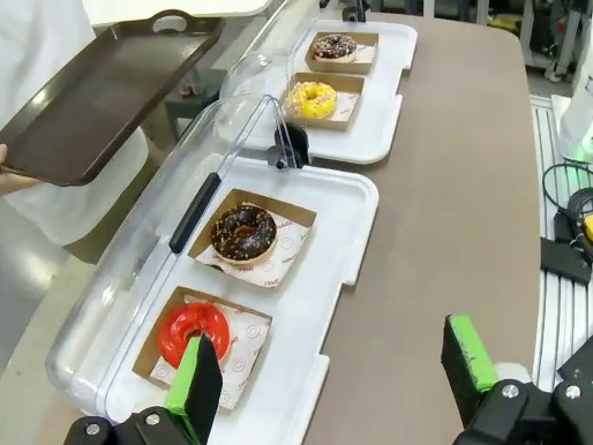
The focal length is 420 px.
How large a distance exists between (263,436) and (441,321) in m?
0.26

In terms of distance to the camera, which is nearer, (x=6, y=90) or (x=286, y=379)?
(x=286, y=379)

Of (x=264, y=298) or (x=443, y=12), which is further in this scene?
(x=443, y=12)

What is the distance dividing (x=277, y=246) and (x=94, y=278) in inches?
10.19

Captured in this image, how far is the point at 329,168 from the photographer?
26.22 inches

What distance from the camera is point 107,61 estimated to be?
2.135 feet

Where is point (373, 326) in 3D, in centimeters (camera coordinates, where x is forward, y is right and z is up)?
(50.6, 9.6, -13.1)

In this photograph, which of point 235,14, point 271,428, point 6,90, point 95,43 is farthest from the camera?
point 235,14

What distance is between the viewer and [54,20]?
1.895 ft

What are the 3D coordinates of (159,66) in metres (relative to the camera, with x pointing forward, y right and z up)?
(0.609, -0.217, 0.248)

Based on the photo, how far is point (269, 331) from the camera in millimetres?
511

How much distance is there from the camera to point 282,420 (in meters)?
0.44

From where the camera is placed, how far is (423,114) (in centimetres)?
72.1

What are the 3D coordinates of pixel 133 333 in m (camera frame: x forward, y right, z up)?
(0.341, -0.143, -0.099)

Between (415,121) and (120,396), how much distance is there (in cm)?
64.1

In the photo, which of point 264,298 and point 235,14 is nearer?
point 264,298

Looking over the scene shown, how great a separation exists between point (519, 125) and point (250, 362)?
0.61 m

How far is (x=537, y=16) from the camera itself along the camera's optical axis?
6.946ft

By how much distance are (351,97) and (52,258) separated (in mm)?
1678

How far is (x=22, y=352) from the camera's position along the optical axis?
4.751 ft

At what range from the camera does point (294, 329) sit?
0.51 meters

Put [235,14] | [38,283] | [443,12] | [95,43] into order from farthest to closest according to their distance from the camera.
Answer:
[443,12], [38,283], [235,14], [95,43]

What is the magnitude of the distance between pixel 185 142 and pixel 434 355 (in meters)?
0.40
